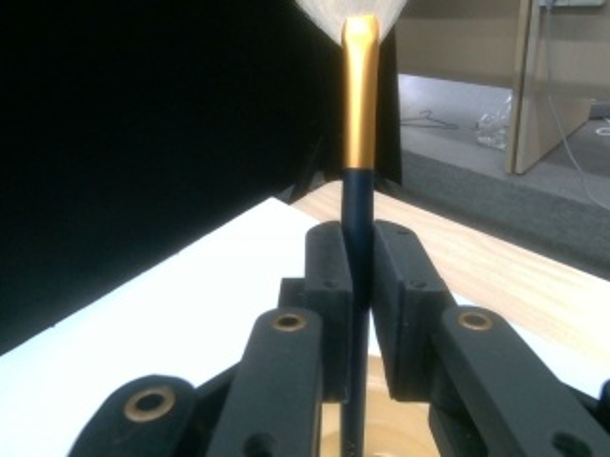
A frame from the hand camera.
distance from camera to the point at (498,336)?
6.4 cm

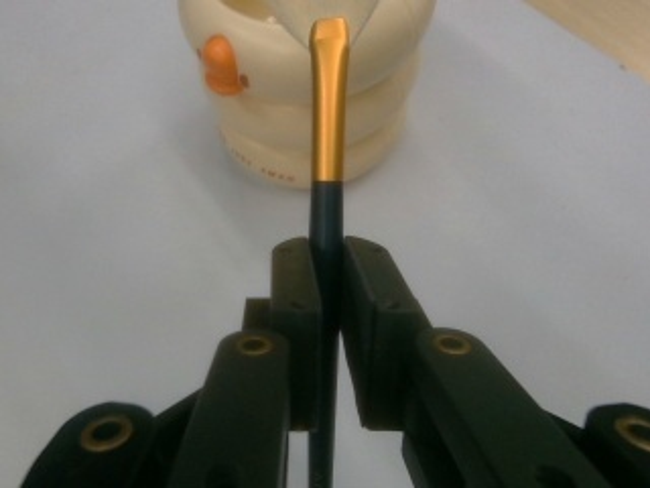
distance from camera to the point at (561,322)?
21.4 cm

